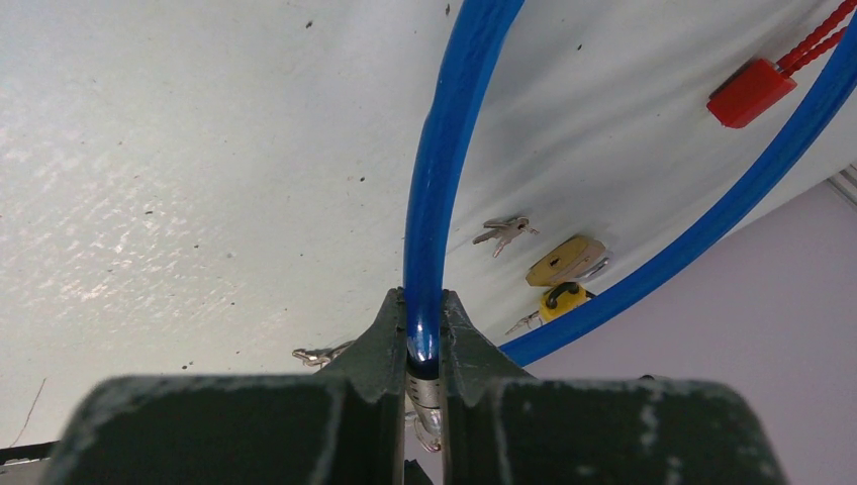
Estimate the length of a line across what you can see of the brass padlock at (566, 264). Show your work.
Physical size: about 6.3 cm
Endpoints: (533, 285), (601, 243)
Size in pixels = sqrt((601 - 533)^2 + (285 - 243)^2) = 80 px
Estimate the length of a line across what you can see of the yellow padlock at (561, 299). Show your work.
Physical size: about 4.9 cm
Endpoints: (539, 312), (582, 288)
Size in pixels = sqrt((582 - 539)^2 + (312 - 288)^2) = 49 px
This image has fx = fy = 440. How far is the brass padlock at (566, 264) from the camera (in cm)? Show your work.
Distance from the camera = focal length * physical size / size in pixels = 440 * 6.3 / 80 = 34.6 cm
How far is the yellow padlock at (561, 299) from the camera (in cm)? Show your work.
Distance from the camera = focal length * physical size / size in pixels = 440 * 4.9 / 49 = 44.0 cm
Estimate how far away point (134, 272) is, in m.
0.147
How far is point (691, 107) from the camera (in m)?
0.233
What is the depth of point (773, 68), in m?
0.212
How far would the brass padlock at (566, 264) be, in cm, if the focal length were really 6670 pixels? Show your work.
Distance from the camera = focal length * physical size / size in pixels = 6670 * 6.3 / 80 = 525.3 cm
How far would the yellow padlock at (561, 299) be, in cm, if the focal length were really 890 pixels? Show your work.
Distance from the camera = focal length * physical size / size in pixels = 890 * 4.9 / 49 = 89.0 cm
